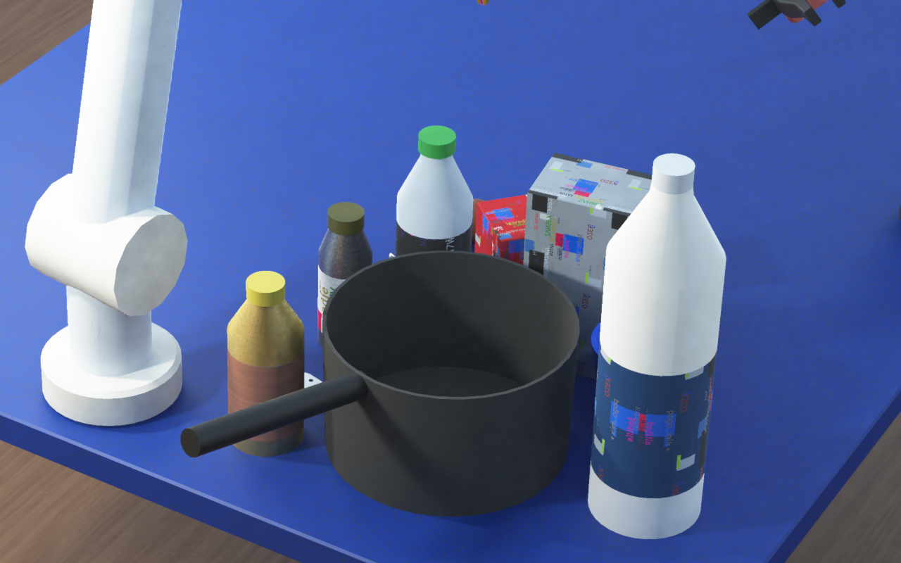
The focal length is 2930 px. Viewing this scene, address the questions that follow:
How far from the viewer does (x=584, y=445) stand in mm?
2337

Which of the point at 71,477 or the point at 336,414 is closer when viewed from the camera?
the point at 336,414

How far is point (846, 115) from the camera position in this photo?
9.091ft

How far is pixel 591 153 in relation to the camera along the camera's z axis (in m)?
2.701

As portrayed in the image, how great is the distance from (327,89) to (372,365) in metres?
0.473

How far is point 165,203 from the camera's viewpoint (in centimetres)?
260.9

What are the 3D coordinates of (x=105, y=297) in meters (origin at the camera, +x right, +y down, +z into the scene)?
(-0.267, 0.012, 2.266)

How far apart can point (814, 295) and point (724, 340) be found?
10.8 centimetres

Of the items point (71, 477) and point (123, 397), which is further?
point (71, 477)

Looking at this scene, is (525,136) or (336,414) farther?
(525,136)

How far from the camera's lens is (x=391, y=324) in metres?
2.375

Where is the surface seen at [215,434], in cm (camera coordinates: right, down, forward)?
(-16.9, 11.0, 210.7)

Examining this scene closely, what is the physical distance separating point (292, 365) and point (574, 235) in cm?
25.3

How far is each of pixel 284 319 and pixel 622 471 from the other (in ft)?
0.938

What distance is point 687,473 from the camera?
221.8cm

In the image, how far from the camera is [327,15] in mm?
2898

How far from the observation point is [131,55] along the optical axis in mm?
2203
